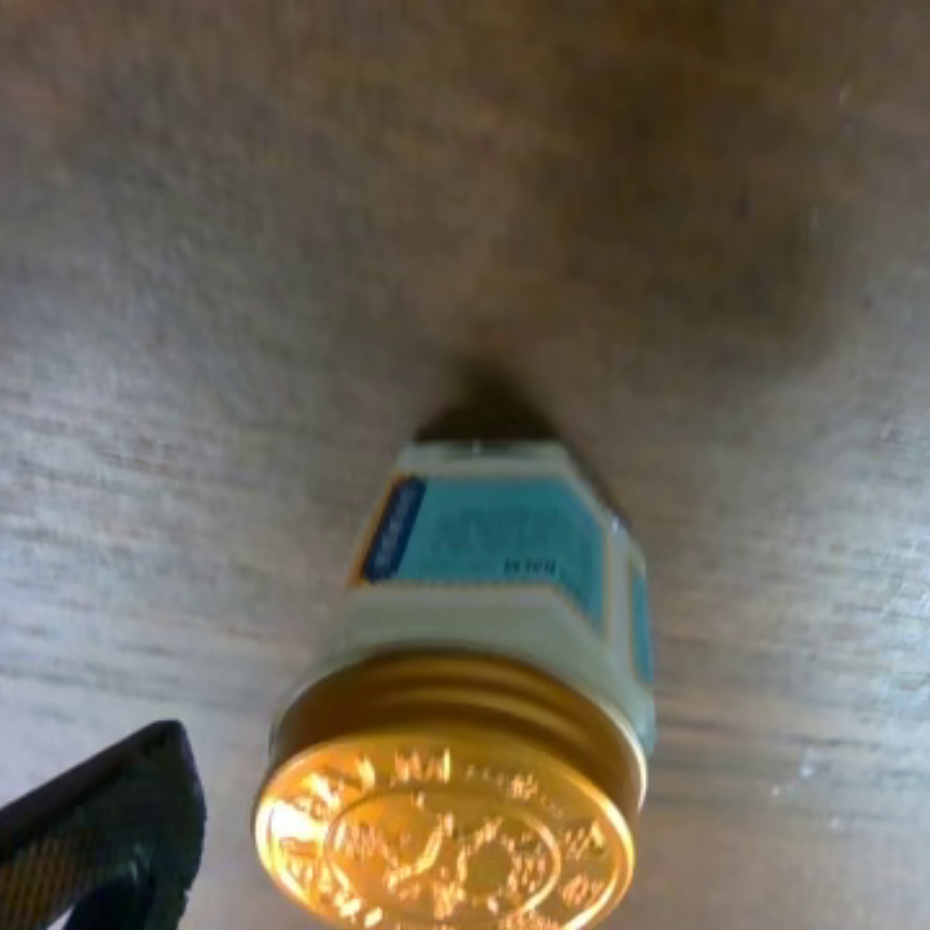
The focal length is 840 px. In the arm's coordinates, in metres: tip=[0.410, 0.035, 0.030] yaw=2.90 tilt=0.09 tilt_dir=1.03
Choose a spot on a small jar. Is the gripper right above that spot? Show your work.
Small jar: at (463, 737)
Where the gripper would land: (585, 764)
Gap right in the picture ≈ -0.011 m
Gap up in the picture ≈ 0.017 m
Picture right, in the arm's axes = (cos(yaw), sin(yaw)) = (cos(2.90), sin(2.90)) = (-0.971, 0.239)
Picture up, in the arm's axes = (-sin(yaw), cos(yaw)) = (-0.239, -0.971)
Move = gap right × picture right + gap up × picture up = -0.011 × (-0.971, 0.239) + 0.017 × (-0.239, -0.971) = (0.007, -0.019) m
Target = tip + move = (0.410, 0.035) + (0.007, -0.019) = (0.417, 0.016) m
Distance to move = √(0.007² + (-0.019)²) = 0.02025 m
Lined up (within 0.02 m)? 0.02025 ≥ 0.02, so no
